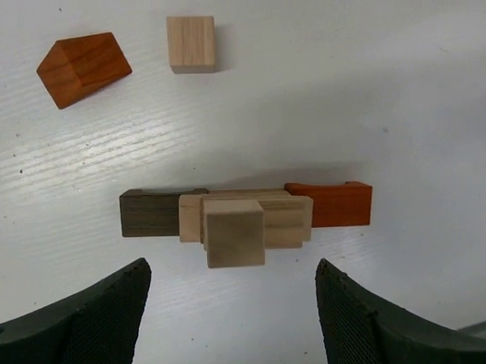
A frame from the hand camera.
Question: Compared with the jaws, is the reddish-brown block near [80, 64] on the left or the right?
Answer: Left

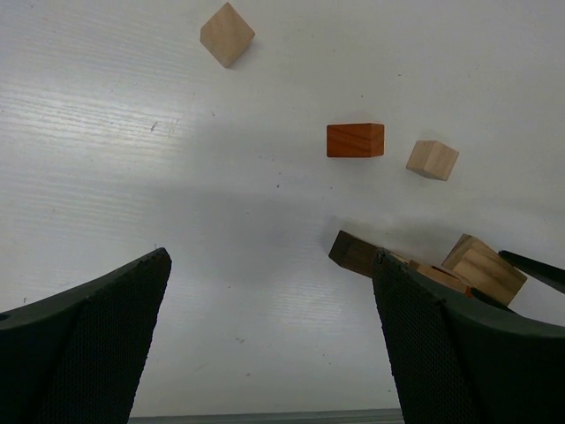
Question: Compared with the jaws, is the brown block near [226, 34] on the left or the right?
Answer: Left

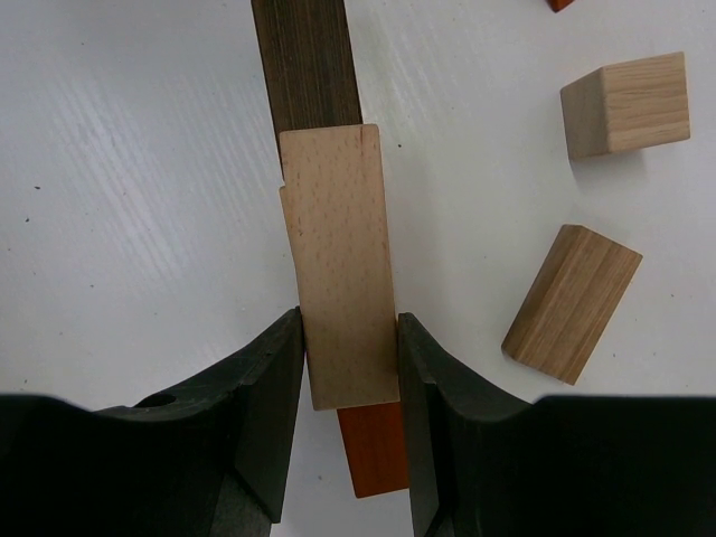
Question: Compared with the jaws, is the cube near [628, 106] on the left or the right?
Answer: Right

